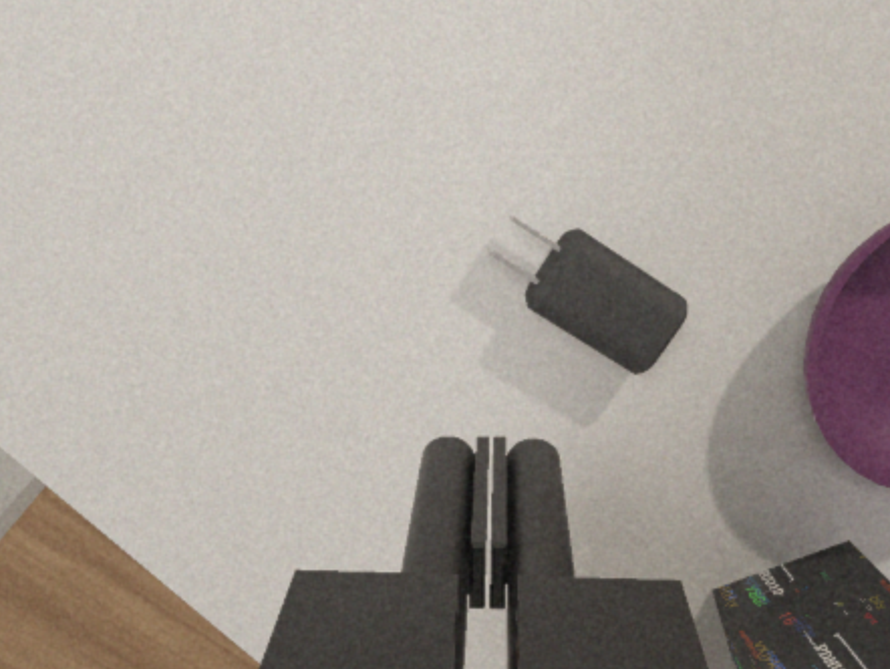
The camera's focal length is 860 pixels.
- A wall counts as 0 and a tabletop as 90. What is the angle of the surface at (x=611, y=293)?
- 90°.
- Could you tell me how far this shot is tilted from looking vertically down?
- 17°.
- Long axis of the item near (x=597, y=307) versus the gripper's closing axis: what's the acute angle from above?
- 32°.
